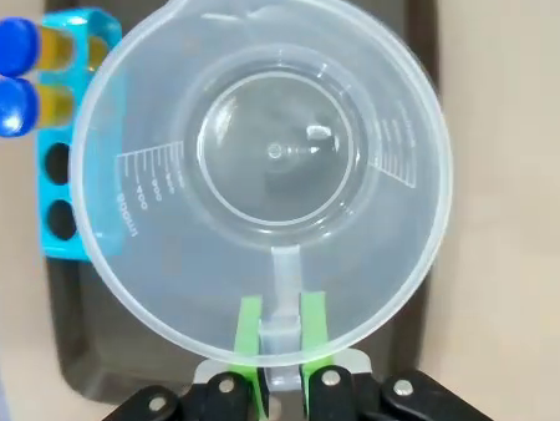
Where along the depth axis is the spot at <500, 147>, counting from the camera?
About 316 mm.
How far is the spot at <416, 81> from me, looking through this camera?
About 112 mm.
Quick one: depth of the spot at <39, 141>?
About 270 mm.
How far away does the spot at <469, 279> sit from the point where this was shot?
About 333 mm.
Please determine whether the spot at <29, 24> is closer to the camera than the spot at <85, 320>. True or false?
True.
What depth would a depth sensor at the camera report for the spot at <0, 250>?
About 353 mm.
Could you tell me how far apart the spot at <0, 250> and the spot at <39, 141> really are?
About 148 mm.
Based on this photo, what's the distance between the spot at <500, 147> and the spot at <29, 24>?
About 330 mm.
